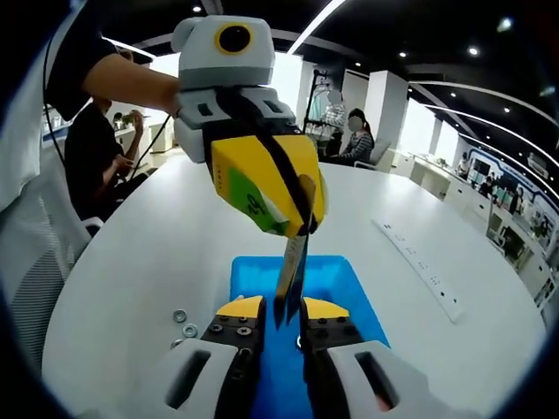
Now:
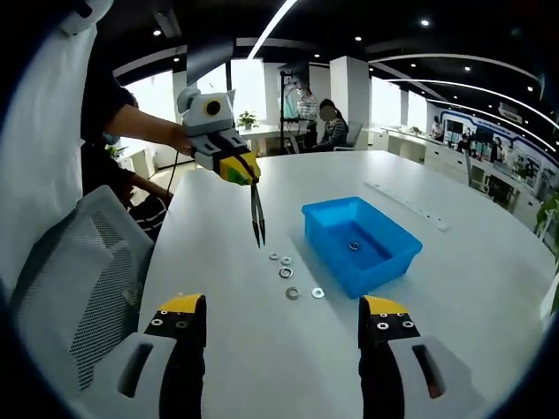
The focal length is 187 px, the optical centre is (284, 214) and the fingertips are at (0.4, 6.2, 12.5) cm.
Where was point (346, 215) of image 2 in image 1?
[317, 282]
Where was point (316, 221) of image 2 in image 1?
[238, 284]
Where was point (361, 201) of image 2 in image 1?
[345, 264]
